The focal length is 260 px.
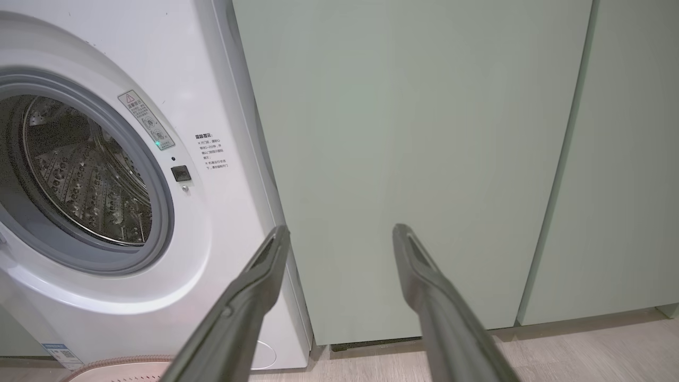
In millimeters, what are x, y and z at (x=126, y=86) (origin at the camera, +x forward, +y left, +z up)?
(327, 278, 165)

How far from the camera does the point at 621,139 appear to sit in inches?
14.25

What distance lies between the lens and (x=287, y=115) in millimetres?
342

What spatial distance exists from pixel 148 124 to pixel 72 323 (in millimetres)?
495

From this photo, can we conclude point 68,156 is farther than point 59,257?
Yes

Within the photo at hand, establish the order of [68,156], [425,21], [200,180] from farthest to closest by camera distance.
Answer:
[68,156] → [200,180] → [425,21]

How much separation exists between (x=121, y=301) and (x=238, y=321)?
0.617m

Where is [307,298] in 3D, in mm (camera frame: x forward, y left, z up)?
(493, 62, -163)

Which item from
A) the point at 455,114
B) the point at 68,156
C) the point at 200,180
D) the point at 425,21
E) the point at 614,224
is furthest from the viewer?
the point at 68,156

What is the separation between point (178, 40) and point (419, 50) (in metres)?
0.283

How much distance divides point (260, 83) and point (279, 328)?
0.436 m

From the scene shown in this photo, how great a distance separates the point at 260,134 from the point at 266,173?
5.7 cm

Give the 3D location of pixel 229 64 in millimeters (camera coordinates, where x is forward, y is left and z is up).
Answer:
(317, 136, 183)

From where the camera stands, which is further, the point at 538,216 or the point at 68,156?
the point at 68,156

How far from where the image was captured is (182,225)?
0.425 m

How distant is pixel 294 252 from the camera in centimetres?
44.5

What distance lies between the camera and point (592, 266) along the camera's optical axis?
0.470 metres

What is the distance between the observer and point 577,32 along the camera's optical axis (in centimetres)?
30.0

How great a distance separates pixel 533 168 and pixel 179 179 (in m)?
0.530

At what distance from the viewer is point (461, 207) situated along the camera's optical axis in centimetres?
41.0

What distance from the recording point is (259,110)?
33.9cm

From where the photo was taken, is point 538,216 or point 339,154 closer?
point 339,154

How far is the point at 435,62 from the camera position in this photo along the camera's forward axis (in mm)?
316
